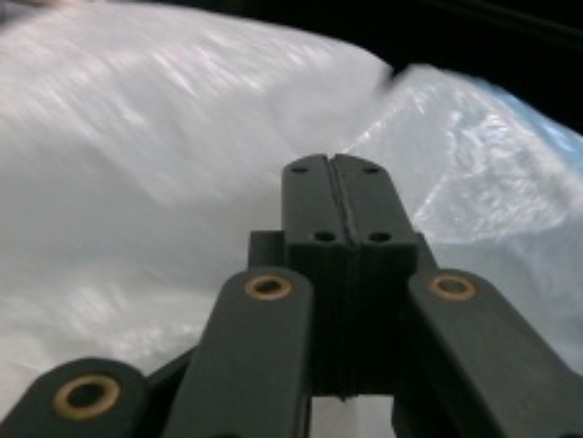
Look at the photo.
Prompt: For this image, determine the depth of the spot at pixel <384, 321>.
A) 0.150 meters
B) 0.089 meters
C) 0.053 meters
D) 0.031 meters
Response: B

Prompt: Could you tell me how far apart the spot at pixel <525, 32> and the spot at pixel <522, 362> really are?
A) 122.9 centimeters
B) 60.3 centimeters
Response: A

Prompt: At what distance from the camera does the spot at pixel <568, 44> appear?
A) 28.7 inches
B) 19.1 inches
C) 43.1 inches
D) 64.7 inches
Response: C

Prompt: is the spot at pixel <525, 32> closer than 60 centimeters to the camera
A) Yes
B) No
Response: B

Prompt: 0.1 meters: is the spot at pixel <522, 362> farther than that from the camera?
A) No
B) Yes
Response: A

